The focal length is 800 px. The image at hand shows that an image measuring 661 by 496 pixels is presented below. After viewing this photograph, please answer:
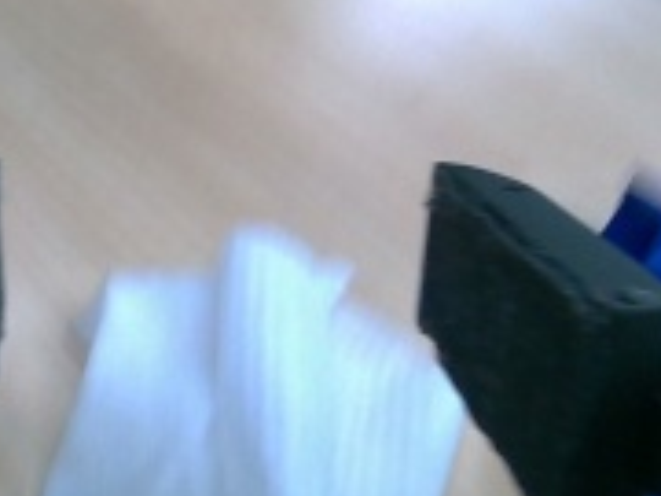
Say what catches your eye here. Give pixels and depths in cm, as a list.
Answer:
- wipe (255,450): 17.2 cm

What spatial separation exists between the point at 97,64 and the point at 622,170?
190 mm

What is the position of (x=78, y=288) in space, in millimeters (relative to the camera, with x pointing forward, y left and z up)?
(181, 58, -10)

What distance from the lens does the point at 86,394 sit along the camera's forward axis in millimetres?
164

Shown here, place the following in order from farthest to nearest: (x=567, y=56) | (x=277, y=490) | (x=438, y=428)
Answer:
(x=567, y=56)
(x=438, y=428)
(x=277, y=490)

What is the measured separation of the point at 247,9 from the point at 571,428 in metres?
0.243

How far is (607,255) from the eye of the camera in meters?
0.086

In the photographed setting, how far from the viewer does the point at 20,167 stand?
0.197 meters

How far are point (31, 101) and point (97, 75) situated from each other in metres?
0.026

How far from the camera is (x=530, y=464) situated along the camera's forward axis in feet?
0.289

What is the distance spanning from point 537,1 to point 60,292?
294mm

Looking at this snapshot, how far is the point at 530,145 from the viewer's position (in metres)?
0.300

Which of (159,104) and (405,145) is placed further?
(405,145)

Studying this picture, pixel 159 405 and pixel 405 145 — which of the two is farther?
pixel 405 145

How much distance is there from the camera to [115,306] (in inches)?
7.13

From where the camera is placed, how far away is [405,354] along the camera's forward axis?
209 millimetres

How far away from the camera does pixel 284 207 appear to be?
0.747ft

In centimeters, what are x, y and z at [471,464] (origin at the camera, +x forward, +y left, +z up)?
(19.5, -3.0, -4.8)
